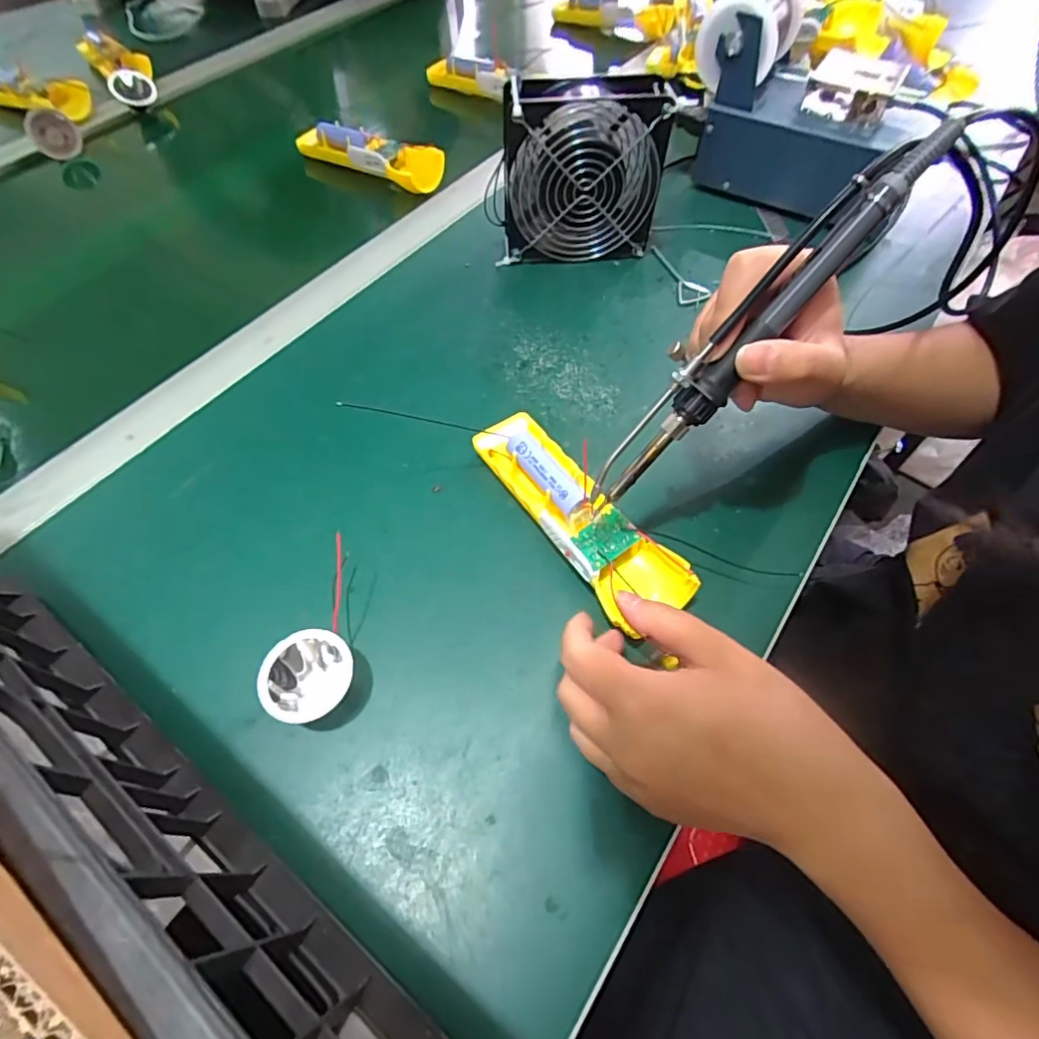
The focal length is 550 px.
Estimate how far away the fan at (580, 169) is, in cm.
44.1
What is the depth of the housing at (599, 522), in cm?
33.0
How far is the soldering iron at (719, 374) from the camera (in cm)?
24.4
